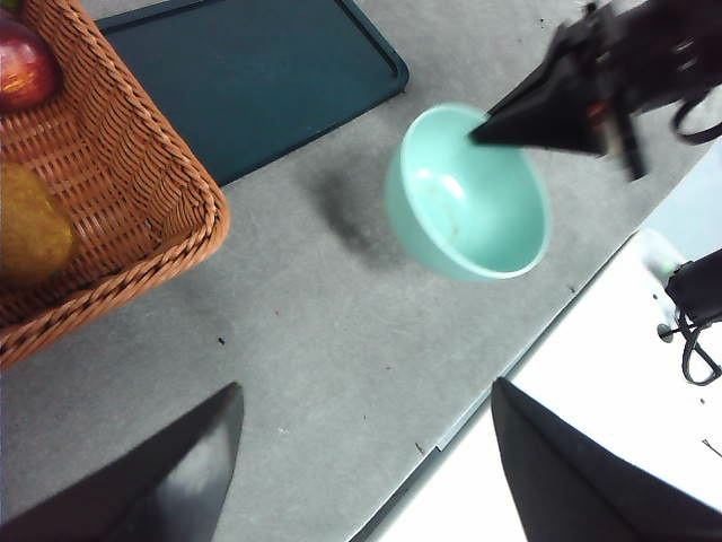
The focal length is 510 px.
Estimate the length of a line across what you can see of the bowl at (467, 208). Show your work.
Real size ~ 12.0 cm
Edges: (403, 139), (532, 268)
Size in pixels = sqrt((532 - 403)**2 + (268 - 139)**2) = 182 px
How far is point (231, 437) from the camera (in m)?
0.112
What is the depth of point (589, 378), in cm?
44.7
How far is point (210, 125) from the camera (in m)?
0.402
